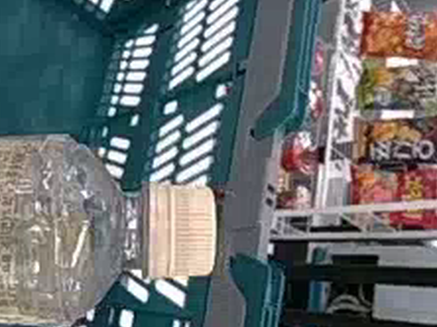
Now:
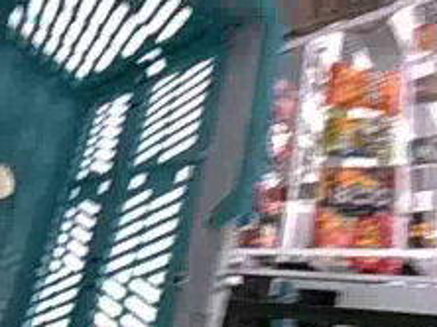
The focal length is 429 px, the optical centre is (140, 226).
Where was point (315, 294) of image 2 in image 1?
[354, 258]
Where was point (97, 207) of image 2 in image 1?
[127, 143]
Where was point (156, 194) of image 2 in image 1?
[192, 116]
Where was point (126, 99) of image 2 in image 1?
[154, 29]
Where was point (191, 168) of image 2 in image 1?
[228, 85]
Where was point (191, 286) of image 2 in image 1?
[238, 201]
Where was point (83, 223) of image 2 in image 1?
[114, 159]
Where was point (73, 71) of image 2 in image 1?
[98, 3]
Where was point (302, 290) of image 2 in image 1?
[338, 256]
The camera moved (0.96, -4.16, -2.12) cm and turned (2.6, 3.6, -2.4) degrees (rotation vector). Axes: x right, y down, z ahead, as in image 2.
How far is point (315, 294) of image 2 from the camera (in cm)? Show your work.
In image 1: (354, 258)
Lens distortion: small
With the camera's turn undone = (354, 258) rotated by (-2.6, -3.6, 2.4) degrees = (320, 285)
Shift in y = 285 - 294 = -9 px, too small to triangulate
Depth ≈ 194.0 cm
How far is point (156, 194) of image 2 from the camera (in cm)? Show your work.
In image 1: (192, 116)
Lens distortion: small
With the camera's turn undone = (192, 116) rotated by (-2.6, -3.6, 2.4) degrees = (169, 139)
Shift in y = 139 - 194 = -55 px
Pixels from centre = 139 - 226 = -87 px
Depth = (focal length * move down - pixels from centre * move ahead) / shift = (429 * (-4.16) - (-87) * (-2.12)) / (-55) = (-1784.64 - 184.44) / (-55) = -1969.08 / (-55) = 35.8 cm
